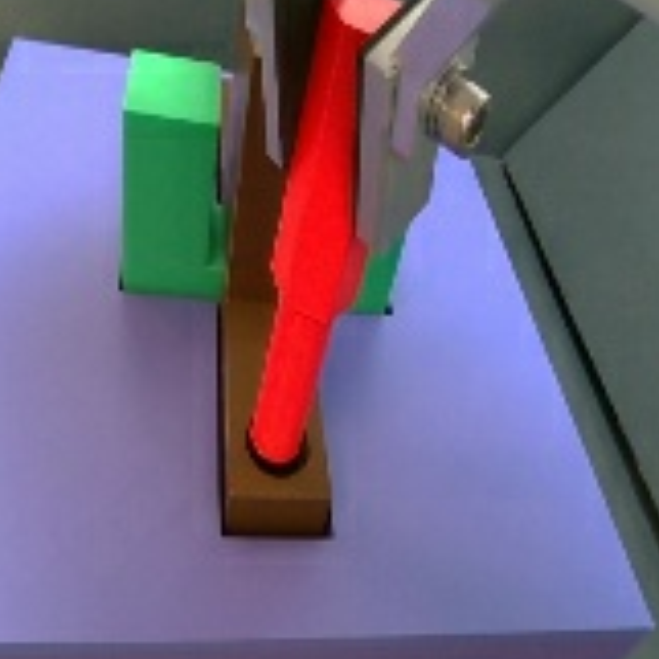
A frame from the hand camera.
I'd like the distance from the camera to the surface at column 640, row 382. 321 millimeters.
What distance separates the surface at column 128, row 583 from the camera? 169 millimeters.
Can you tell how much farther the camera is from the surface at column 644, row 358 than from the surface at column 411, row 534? 126 millimeters.
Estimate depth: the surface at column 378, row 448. 214 millimeters.
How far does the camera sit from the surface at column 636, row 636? 201 millimeters.
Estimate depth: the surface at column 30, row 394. 194 millimeters.
